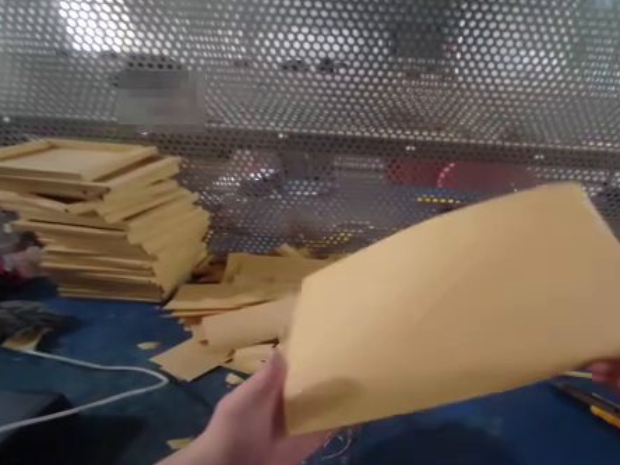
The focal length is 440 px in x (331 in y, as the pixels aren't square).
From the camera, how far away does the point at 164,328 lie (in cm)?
57.4

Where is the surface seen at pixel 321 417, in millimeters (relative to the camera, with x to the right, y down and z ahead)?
(6, 159, 272)

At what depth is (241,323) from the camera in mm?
519

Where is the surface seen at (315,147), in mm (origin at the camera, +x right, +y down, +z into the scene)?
(16, -141, 611)

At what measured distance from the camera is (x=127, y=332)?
0.576 m

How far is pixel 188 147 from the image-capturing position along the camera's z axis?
2.131 feet

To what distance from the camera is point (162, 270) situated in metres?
0.603

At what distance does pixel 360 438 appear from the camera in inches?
13.98

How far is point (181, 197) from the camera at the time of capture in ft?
2.064

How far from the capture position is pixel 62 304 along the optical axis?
64.2 centimetres

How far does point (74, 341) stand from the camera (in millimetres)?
566
